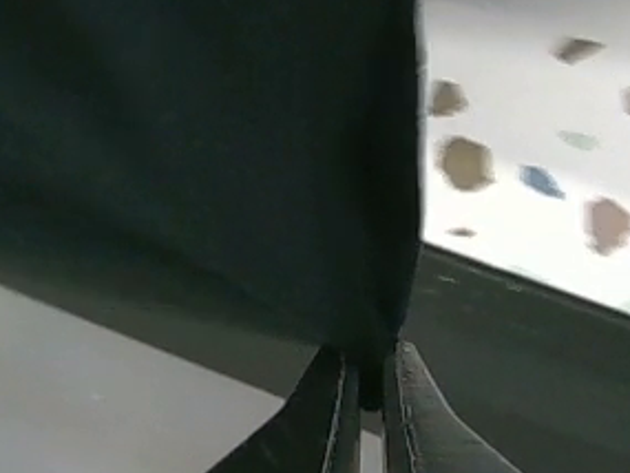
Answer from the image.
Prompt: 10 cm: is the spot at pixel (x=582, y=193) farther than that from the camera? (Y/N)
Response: Y

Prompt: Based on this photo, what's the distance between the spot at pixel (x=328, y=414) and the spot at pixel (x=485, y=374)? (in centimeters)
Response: 18.9 cm

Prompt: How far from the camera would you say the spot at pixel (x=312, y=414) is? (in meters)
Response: 0.106 m

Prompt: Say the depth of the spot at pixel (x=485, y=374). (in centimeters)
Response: 28.5 cm

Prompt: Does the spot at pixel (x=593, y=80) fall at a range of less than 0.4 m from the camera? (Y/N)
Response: Y

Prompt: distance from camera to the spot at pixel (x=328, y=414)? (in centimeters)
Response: 10.5 cm

